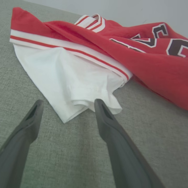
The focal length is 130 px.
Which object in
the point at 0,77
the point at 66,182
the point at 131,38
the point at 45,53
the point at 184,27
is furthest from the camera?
the point at 184,27

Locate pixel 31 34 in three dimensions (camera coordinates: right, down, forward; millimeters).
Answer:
(-78, -76, 150)

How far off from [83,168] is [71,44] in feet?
0.473

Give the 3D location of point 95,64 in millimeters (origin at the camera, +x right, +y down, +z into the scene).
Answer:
(2, -37, 163)

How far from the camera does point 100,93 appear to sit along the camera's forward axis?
12.7 centimetres

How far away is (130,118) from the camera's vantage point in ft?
0.495

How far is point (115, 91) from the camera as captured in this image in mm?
168

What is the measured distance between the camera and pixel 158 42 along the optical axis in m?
0.191

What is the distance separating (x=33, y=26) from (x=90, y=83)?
105 millimetres

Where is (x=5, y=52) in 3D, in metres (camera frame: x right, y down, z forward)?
(-0.115, -0.056, 0.148)

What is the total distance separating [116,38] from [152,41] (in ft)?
0.159

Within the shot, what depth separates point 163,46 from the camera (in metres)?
0.188

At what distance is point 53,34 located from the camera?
0.532 feet

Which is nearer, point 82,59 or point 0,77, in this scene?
point 0,77

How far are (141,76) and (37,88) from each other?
0.122 meters

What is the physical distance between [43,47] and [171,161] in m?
0.193

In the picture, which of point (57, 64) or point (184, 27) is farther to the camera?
point (184, 27)

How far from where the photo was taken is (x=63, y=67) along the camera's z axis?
0.446 ft

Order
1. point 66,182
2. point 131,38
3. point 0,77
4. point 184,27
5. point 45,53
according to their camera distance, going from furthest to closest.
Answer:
1. point 184,27
2. point 131,38
3. point 45,53
4. point 0,77
5. point 66,182

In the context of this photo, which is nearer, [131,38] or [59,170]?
[59,170]

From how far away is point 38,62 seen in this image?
146 mm

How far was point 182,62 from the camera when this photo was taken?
0.513 feet
